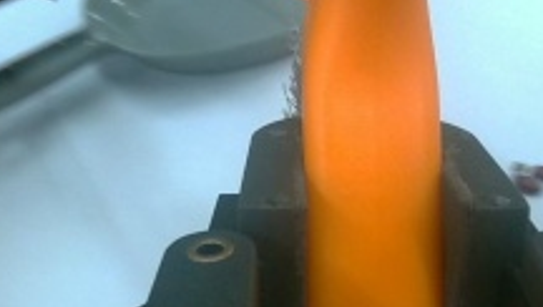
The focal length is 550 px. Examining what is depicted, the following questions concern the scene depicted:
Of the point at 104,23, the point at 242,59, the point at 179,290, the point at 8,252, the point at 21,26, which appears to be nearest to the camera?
the point at 179,290

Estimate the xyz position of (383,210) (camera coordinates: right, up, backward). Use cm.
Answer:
(1.5, -0.8, -7.3)

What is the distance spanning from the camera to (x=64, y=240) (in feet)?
0.98

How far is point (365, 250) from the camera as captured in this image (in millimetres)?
75

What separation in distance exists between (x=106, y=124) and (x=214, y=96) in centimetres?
7.0

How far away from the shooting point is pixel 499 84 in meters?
0.31

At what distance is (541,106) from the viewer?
0.959 ft

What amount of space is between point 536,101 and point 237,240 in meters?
0.27

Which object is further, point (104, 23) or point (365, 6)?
point (104, 23)

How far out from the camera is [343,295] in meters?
0.08

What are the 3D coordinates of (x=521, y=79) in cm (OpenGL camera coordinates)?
(14.6, 4.3, -30.9)

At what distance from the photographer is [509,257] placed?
0.07 metres

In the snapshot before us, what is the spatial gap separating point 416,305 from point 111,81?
339 millimetres

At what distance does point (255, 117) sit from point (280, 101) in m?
0.02

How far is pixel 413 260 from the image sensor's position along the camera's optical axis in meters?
0.08

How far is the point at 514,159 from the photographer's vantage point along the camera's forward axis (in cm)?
27.1

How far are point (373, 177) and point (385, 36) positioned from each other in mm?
18

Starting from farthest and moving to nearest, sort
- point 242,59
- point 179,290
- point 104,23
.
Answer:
point 104,23 > point 242,59 > point 179,290

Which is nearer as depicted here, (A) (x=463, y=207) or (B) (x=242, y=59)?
(A) (x=463, y=207)

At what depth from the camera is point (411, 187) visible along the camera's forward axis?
7.3 cm

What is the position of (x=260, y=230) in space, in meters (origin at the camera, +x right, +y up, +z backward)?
(-0.001, -0.011, -0.076)

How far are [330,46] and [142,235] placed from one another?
9.34 inches

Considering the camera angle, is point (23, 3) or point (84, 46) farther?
point (23, 3)
